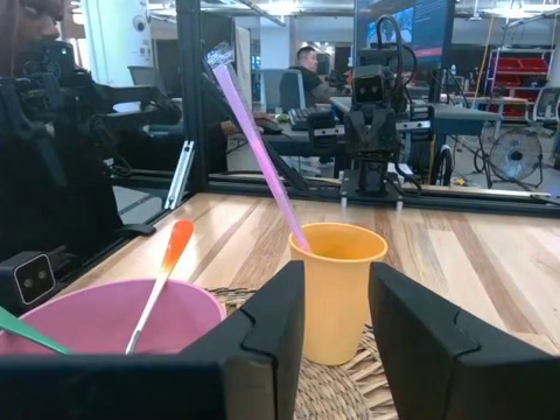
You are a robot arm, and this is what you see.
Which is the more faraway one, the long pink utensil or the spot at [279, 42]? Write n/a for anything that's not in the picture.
That's the spot at [279, 42].
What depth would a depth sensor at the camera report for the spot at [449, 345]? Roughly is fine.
Roughly 6 cm from the viewpoint.
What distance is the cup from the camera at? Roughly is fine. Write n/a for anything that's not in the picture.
I'd estimate 27 cm.
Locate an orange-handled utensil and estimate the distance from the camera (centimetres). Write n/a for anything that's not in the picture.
[176, 243], 33 cm
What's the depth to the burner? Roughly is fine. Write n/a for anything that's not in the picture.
n/a
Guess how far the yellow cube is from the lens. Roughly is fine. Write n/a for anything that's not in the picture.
n/a
